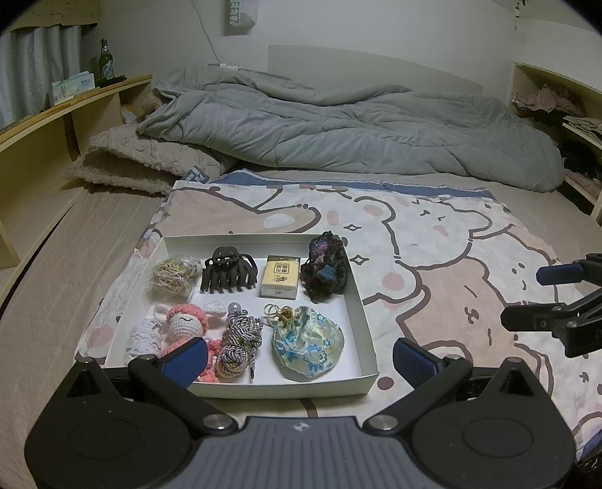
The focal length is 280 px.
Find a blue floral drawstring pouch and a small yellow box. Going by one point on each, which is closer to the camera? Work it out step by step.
Blue floral drawstring pouch: pixel (307, 344), depth ≈ 32.8 cm
Small yellow box: pixel (281, 276), depth ≈ 42.0 cm
Depths: 32.8 < 42.0
Answer: blue floral drawstring pouch
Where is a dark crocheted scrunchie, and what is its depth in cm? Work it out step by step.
Position in the image: (326, 272)
Opposite edges: (322, 234), (324, 298)
Size in pixels = √((324 − 322)² + (298 − 234)²) = 64 px
Actual size ≈ 10.0 cm
Distance from the camera = focal length × actual size ÷ size in pixels = 280 × 10.0 ÷ 64 = 43.8 cm
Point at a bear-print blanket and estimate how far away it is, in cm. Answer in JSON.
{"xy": [433, 240], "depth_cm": 55.8}
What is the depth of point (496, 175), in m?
0.859
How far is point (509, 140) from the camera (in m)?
0.905
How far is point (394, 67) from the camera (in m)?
1.013
